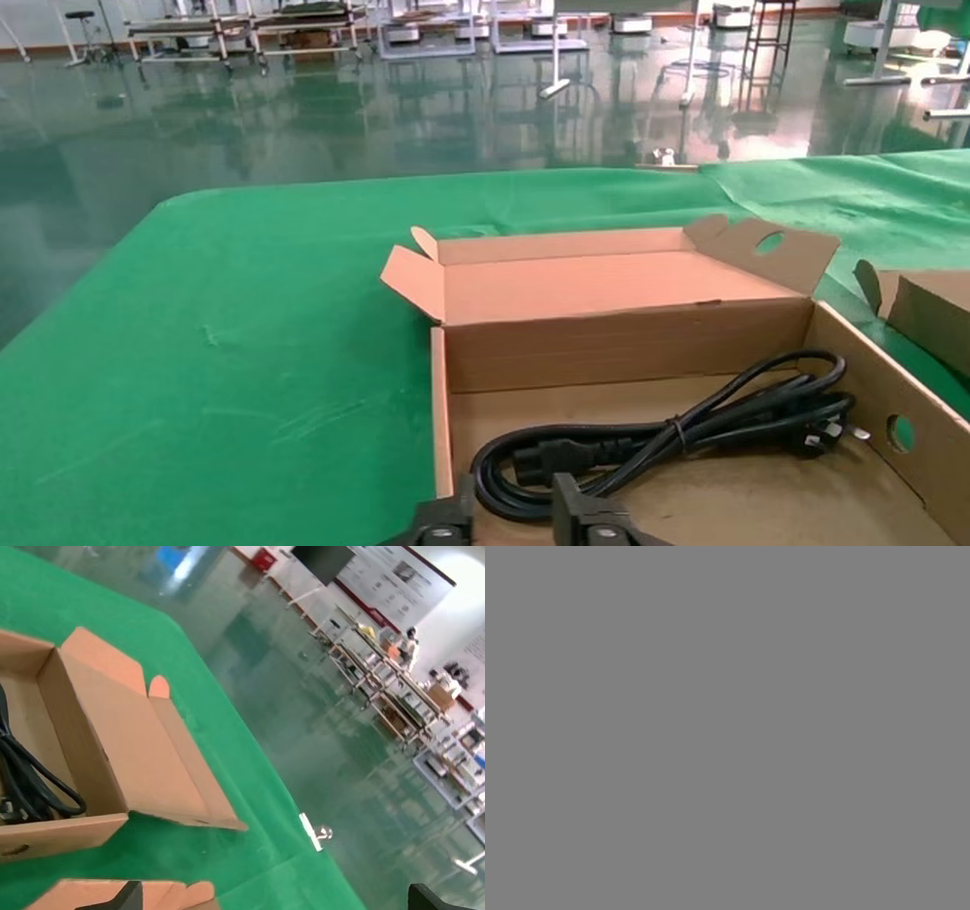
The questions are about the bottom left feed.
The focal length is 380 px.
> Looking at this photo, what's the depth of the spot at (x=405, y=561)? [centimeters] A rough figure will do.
591 centimeters
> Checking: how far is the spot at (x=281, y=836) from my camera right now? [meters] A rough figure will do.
0.58 meters
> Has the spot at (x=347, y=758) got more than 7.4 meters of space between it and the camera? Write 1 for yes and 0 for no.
0
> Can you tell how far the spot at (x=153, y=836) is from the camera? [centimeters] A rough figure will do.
43 centimeters
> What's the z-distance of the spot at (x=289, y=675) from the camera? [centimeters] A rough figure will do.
415 centimeters
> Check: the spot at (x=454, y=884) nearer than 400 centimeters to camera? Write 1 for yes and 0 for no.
1
